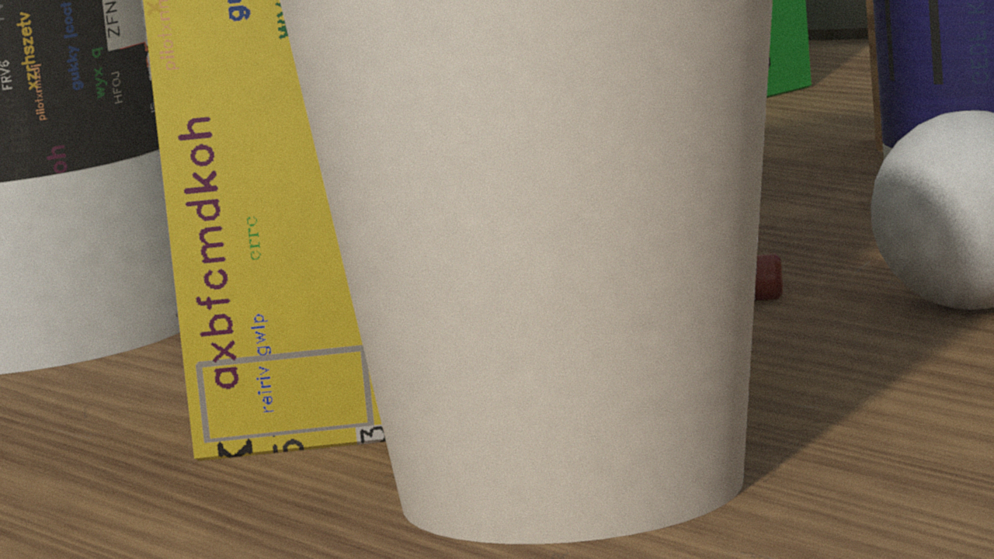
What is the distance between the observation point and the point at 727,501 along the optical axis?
1.853 feet

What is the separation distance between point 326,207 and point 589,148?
9.6cm

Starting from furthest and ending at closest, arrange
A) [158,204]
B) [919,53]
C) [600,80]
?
[919,53] > [158,204] > [600,80]

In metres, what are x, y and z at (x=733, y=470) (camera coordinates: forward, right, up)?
(0.565, 0.039, -0.032)

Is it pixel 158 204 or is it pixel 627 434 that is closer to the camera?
pixel 627 434

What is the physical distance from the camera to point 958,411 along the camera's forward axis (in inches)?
23.96

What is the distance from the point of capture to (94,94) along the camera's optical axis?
0.706 metres

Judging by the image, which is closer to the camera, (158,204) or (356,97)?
(356,97)

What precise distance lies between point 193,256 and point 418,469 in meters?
0.077

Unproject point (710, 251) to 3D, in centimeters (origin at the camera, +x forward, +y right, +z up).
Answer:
(54.6, 3.4, 0.5)

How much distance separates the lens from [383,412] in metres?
0.566

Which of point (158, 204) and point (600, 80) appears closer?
point (600, 80)

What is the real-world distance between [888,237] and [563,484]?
0.150 metres

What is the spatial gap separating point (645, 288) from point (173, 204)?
0.110 meters

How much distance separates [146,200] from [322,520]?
160 millimetres

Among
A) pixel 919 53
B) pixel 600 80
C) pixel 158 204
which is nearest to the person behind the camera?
pixel 600 80

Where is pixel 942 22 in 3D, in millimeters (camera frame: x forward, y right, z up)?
(765, 100, 58)

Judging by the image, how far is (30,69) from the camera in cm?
69.7

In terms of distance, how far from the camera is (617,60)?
20.70 inches

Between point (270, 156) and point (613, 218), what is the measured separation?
0.322 feet

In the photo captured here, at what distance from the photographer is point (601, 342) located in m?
0.540

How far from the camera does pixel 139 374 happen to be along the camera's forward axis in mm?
695

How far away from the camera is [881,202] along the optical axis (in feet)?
2.219
